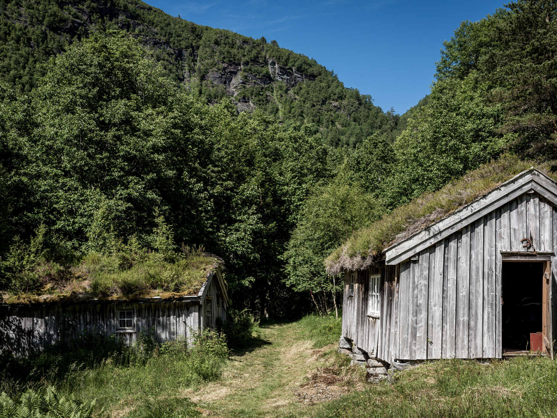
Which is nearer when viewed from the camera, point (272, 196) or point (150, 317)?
point (150, 317)

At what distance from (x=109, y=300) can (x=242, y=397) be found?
256 inches

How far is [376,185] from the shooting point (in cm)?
3444

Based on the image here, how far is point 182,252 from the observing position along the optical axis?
18.5 metres

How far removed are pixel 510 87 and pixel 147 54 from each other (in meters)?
26.4

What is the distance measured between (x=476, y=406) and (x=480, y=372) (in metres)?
2.55

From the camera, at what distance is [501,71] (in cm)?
2139

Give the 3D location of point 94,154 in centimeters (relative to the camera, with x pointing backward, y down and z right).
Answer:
(-2070, -310, -1049)

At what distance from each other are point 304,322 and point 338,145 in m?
53.4

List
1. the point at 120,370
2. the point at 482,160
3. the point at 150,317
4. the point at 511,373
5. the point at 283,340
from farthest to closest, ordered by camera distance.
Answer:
the point at 482,160, the point at 283,340, the point at 150,317, the point at 120,370, the point at 511,373

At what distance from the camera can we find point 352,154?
3863 cm

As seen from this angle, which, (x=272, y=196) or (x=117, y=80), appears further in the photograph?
(x=272, y=196)

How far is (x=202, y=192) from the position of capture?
2527cm

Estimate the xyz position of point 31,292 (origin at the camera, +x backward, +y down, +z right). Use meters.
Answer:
(-13.68, 3.16, -9.34)

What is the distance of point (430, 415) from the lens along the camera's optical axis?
5.42 m

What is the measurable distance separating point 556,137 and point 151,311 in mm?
20717

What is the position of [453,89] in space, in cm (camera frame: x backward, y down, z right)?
(-3111, -1005, 1466)

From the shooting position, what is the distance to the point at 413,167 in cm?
2632

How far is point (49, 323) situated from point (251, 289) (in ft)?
63.2

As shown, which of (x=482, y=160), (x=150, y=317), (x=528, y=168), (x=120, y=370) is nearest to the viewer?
(x=528, y=168)

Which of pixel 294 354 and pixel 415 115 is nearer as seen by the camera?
pixel 294 354

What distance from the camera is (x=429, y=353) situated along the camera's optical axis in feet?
27.8

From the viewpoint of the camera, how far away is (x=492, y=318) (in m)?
8.69
